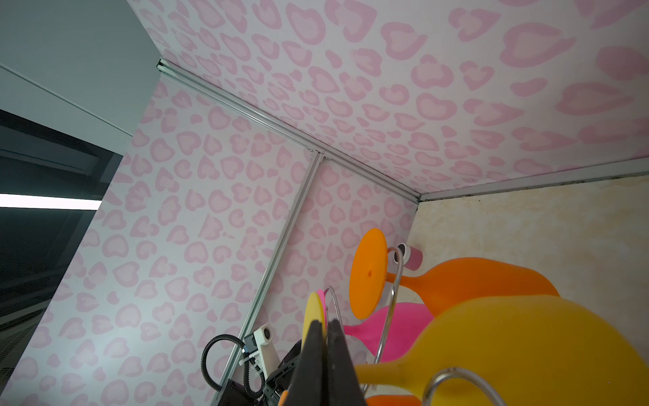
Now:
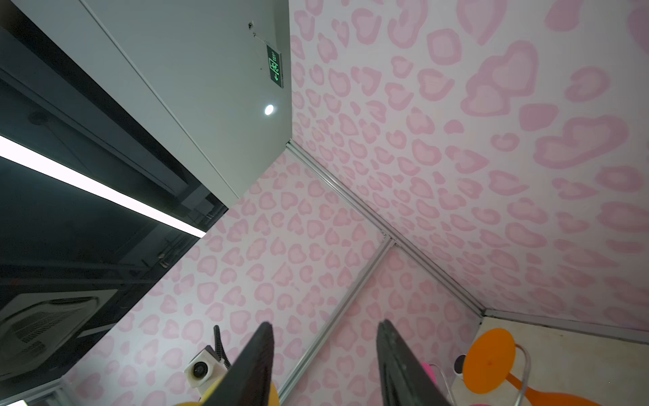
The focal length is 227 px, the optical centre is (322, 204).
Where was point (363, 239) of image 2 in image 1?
[290, 162]
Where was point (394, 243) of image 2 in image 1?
[324, 156]
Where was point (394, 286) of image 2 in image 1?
[332, 201]
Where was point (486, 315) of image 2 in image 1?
[422, 200]
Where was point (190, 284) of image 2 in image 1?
[101, 273]
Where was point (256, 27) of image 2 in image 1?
out of view
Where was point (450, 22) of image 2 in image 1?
out of view
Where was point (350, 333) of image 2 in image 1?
[298, 260]
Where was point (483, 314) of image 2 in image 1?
[419, 200]
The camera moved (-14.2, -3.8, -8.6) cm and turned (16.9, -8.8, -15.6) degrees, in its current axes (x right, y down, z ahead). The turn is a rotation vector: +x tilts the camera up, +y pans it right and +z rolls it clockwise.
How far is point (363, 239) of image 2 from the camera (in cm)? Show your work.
Same point in image 1: (290, 162)
Lens distortion: small
Corrected for the turn = (290, 162) rotated by (-16.9, 8.8, 15.6) degrees = (328, 227)
Parallax in x = 328 - 363 = -35 px
Pixels from centre = 328 - 322 = 6 px
Depth = (focal length * move right - pixels from centre * move ahead) / parallax = (227 * (-14.2) - 6 * (-8.6)) / (-35) = (-3223.4 - (-51.6)) / (-35) = -3171.8 / (-35) = 90.6 cm
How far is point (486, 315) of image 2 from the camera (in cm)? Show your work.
Same point in image 1: (422, 200)
Lens distortion: small, but non-square pixels can throw off triangulation
Depth by eye ~ 79.5 cm
